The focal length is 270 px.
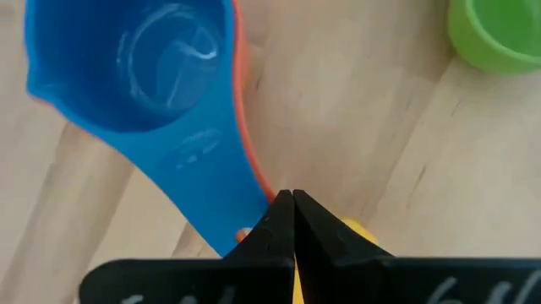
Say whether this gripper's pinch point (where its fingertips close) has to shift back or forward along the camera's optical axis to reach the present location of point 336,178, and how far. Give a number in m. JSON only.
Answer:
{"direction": "forward", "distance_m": 0.042}

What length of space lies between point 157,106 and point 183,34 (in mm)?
40

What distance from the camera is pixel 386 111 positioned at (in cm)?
14.7

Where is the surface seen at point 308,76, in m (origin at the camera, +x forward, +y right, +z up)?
(0.150, 0.023, 0.043)

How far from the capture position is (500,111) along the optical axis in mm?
142

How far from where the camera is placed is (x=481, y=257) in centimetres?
15.0

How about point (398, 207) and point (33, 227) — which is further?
point (33, 227)

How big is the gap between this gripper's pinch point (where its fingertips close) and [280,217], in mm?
31

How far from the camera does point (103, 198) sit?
16.5 cm

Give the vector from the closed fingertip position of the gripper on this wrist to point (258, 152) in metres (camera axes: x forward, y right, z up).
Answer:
(0.046, -0.016, 0.020)

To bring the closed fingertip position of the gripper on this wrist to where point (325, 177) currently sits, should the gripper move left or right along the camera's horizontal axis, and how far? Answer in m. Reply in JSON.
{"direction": "right", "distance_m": 0.021}

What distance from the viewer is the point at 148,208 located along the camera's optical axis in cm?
16.3

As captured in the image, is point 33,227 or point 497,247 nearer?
point 497,247

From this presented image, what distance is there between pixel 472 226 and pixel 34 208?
0.257m

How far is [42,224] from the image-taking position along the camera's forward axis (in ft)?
0.556

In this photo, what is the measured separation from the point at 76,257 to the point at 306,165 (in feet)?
0.500

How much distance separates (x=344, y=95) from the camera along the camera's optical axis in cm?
14.9

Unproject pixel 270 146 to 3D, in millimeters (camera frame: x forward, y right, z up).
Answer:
(154, 2, 4)

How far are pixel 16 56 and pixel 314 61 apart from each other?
180 mm

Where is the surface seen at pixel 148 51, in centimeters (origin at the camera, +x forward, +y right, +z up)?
(14.1, -6.2, 5.3)

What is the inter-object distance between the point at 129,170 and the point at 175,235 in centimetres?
4.7

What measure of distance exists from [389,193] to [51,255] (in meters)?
0.207

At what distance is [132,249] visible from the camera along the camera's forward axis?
0.165 metres

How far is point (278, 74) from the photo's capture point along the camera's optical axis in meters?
0.152
